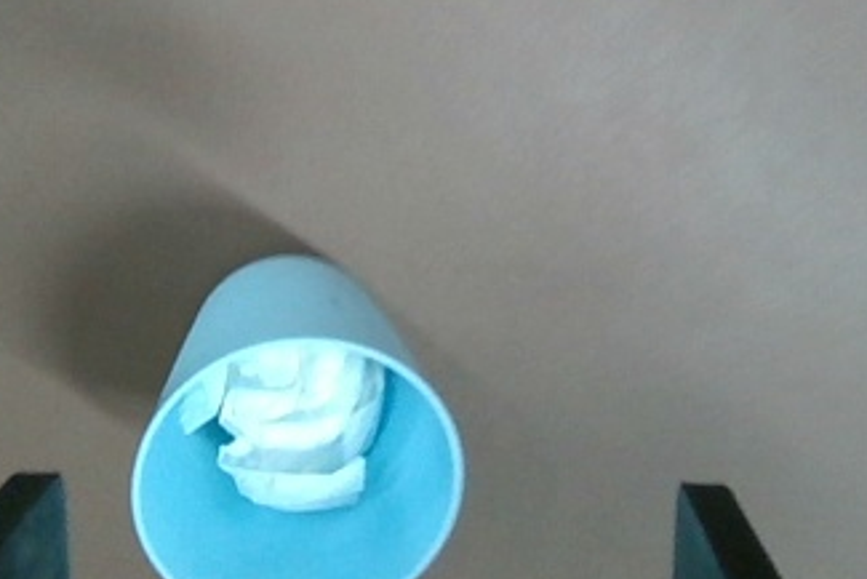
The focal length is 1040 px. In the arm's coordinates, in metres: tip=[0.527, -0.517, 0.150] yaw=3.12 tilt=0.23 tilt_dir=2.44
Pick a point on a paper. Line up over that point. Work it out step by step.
Paper: pixel (302, 409)
Spot straight below the gripper: (328, 325)
Error right in the picture ~ -0.007 m
Error up in the picture ~ -0.027 m
Picture right, in the arm's axes = (cos(yaw), sin(yaw)) = (cos(3.12), sin(3.12)) = (-1.000, 0.022)
Picture up, in the arm's axes = (-sin(yaw), cos(yaw)) = (-0.022, -1.000)
Move = error right * picture right + error up * picture up = -0.007 * (-1.000, 0.022) + (-0.027) * (-0.022, -1.000) = (0.008, 0.027) m
New position = tip + move = (0.527, -0.517) + (0.008, 0.027) = (0.535, -0.490) m
Distance to move = sqrt(0.008**2 + 0.027**2) = 0.028 m
Already lined up (within 0.02 m)? 0.028 >= 0.02, so no
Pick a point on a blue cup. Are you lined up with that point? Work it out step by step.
Blue cup: pixel (265, 569)
Spot straight below the gripper: (328, 325)
Error right in the picture ~ -0.020 m
Error up in the picture ~ -0.061 m
Picture right, in the arm's axes = (cos(yaw), sin(yaw)) = (cos(3.12), sin(3.12)) = (-1.000, 0.022)
Picture up, in the arm's axes = (-sin(yaw), cos(yaw)) = (-0.022, -1.000)
Move = error right * picture right + error up * picture up = -0.020 * (-1.000, 0.022) + (-0.061) * (-0.022, -1.000) = (0.021, 0.061) m
New position = tip + move = (0.527, -0.517) + (0.021, 0.061) = (0.548, -0.456) m
Distance to move = sqrt(0.021**2 + 0.061**2) = 0.065 m
Lined up (within 0.02 m)? 0.065 >= 0.02, so no
